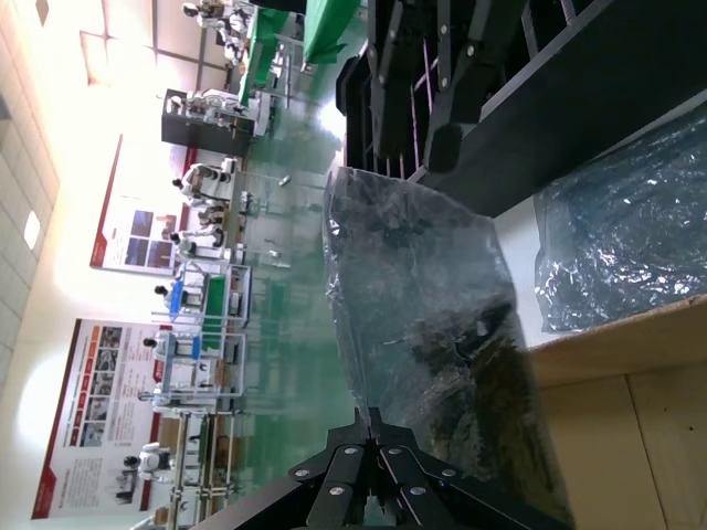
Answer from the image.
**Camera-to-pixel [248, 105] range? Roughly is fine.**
approximately 20 feet

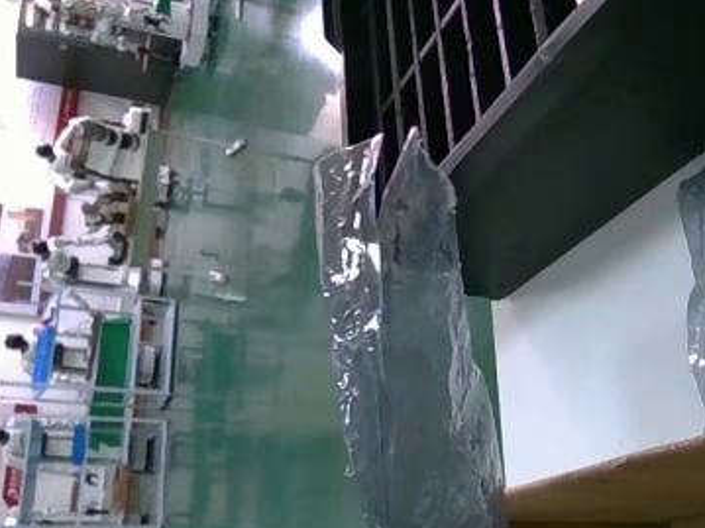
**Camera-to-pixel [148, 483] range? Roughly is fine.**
approximately 20 feet

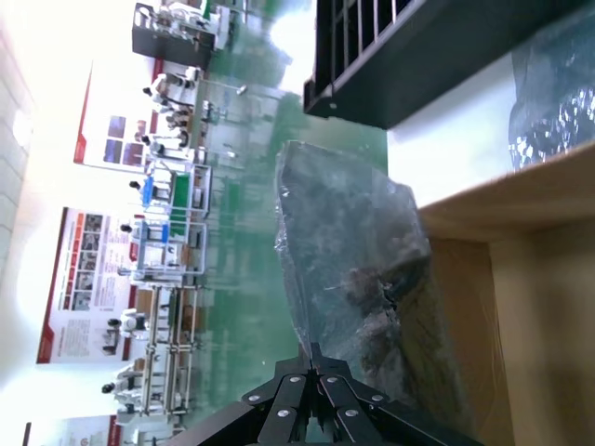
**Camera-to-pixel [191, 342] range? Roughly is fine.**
approximately 19 feet

